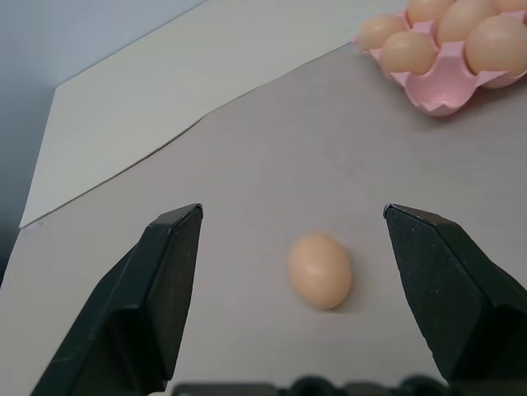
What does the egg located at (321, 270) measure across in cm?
3.8

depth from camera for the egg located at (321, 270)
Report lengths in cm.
18.6

